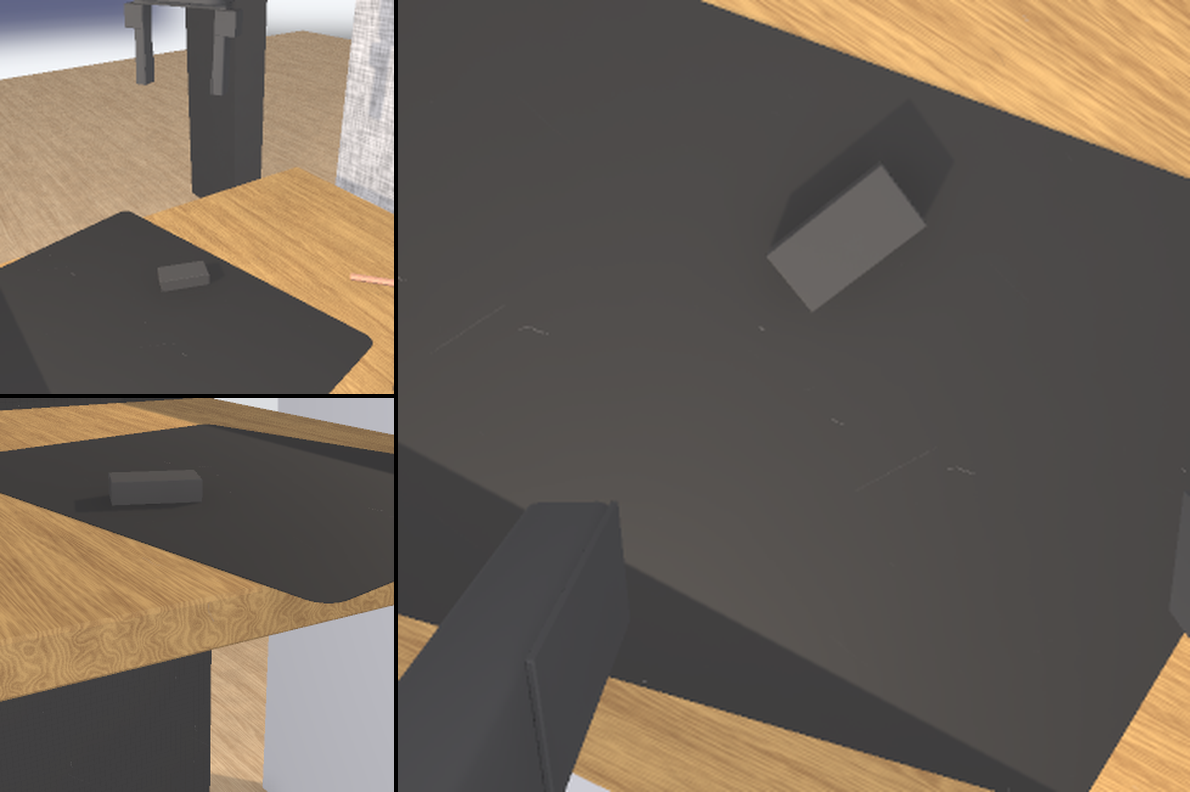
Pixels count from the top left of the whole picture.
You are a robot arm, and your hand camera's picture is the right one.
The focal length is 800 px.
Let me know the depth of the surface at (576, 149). Around 14.2 inches.
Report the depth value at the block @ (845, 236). Around 13.7 inches.
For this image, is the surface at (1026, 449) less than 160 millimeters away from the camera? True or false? False.
